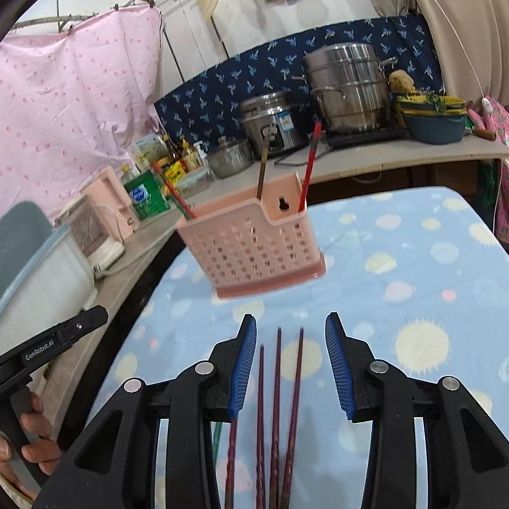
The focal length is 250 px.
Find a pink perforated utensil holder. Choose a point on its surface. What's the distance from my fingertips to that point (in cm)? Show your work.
Where the fingertips would meet: at (292, 328), depth ≈ 12.9 cm
Pink perforated utensil holder: at (250, 246), depth ≈ 33.0 cm
Ahead = object depth - fingertip depth = 33.0 - 12.9 = 20.1 cm
Right of the fingertips ≈ -5.6 cm
Down from the fingertips ≈ -5.7 cm
Total distance = √(ahead² + right² + down²) = √(20.1² + (-5.6)² + (-5.7)²) = 21.6 cm
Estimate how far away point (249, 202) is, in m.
0.29
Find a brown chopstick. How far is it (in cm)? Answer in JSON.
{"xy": [274, 461], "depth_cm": 17.6}
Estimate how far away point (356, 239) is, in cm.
40.4
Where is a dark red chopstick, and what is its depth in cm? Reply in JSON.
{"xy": [318, 125], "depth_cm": 29.3}
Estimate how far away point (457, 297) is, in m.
0.25
